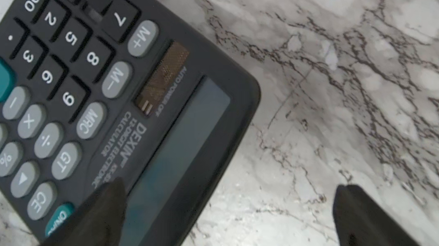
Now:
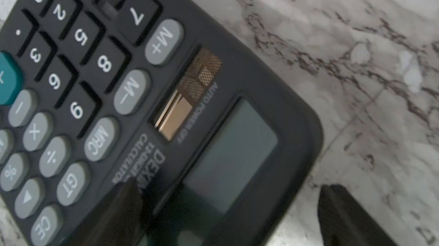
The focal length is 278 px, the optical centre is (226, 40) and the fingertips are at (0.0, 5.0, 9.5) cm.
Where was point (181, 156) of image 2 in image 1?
[159, 126]
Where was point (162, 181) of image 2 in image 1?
[143, 147]
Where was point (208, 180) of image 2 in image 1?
[182, 141]
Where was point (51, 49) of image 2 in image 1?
[43, 50]
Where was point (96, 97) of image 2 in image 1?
[86, 87]
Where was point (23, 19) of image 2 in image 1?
[15, 26]
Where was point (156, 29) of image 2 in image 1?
[136, 28]
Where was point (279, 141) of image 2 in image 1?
[231, 101]
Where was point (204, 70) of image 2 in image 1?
[176, 58]
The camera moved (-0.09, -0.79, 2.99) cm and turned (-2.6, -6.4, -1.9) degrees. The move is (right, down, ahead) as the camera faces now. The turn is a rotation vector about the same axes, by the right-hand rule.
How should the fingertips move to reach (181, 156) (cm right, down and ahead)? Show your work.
In image 1: (159, 126)
Lens distortion: small
With the camera's turn undone = (159, 126) rotated by (2.6, 6.4, 1.9) degrees = (189, 109)
Shift in y = 109 - 156 = -47 px
Pixels from centre = 109 - 40 = 69 px
Depth = (focal length * move down - pixels from centre * move ahead) / shift = (278 * (-0.79) - 69 * 2.99) / (-47) = (-219.62 - 206.31) / (-47) = -425.93 / (-47) = 9.1 cm
Right of the camera: about -1.5 cm
Down from the camera: about 3.6 cm
From the fingertips = (right, down, depth) - fingertips = (-1.5, 3.6, 9.1) - (0.0, 5.0, 9.5) = (-1.5, -1.4, -0.4) cm
Is that point where the fingertips would close? maybe
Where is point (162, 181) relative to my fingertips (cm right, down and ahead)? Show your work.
In image 1: (143, 147)
Lens distortion: small
With the camera's turn undone = (143, 147) rotated by (2.6, 6.4, 1.9) degrees = (174, 128)
Shift in y = 128 - 181 = -53 px
Pixels from centre = 128 - 40 = 88 px
Depth = (focal length * move down - pixels from centre * move ahead) / shift = (278 * (-0.79) - 88 * 2.99) / (-53) = (-219.62 - 263.12) / (-53) = -482.74 / (-53) = 9.1 cm
Right of the camera: about -2.1 cm
Down from the camera: about 4.4 cm
From the fingertips = (right, down, depth) - fingertips = (-2.1, 4.4, 9.1) - (0.0, 5.0, 9.5) = (-2.1, -0.6, -0.4) cm
Is that point where the fingertips would close? maybe
